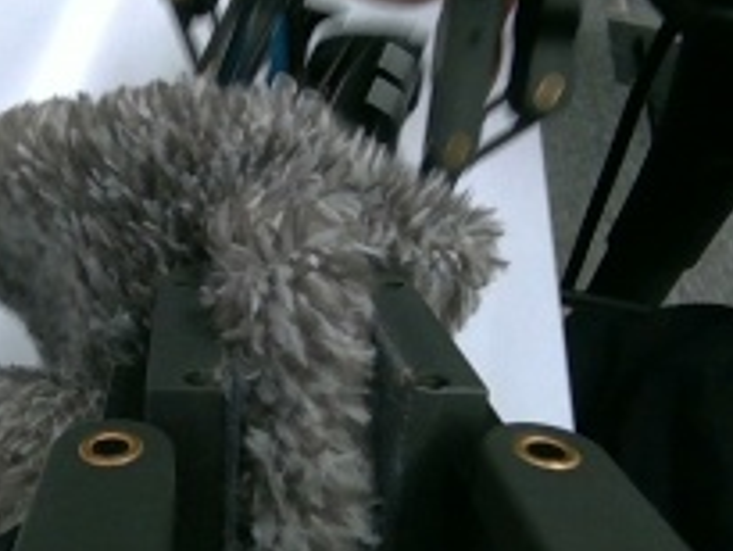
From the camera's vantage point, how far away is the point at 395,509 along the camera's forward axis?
80 millimetres

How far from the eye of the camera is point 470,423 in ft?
0.263

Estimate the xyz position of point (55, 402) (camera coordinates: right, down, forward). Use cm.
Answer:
(-4.5, 1.9, 10.7)

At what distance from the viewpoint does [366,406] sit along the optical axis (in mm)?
85

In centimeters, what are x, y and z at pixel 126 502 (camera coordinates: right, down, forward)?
(-1.9, 1.9, 6.1)

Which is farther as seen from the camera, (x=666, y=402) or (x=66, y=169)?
(x=666, y=402)

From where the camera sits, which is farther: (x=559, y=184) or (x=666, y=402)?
(x=559, y=184)

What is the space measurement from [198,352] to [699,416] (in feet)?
1.071

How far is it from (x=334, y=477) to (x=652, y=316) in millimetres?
415

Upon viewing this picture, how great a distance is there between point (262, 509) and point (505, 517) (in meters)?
0.023

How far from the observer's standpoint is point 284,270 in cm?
8.7

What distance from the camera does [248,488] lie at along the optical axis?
78 millimetres

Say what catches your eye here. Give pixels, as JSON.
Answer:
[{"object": "cloth", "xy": [223, 202]}]

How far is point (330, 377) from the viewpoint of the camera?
0.274 ft

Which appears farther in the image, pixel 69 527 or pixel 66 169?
pixel 66 169

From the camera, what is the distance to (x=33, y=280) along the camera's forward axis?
107 mm

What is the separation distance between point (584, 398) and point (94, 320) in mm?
333

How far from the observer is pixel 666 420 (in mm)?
369
